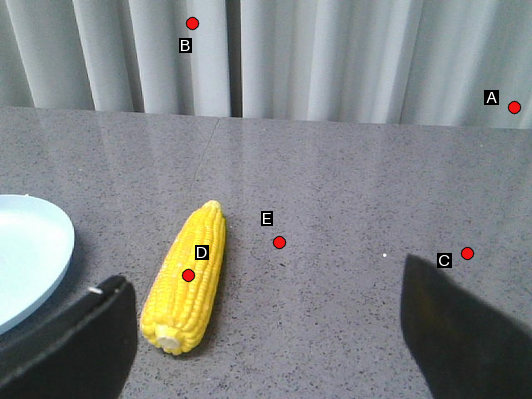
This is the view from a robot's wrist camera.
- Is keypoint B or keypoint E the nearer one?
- Keypoint E
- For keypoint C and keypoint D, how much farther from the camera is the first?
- 3.8 in
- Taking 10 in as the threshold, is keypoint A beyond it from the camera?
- Yes
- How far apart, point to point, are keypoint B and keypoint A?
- 21.2 in
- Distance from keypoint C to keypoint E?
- 7.7 in
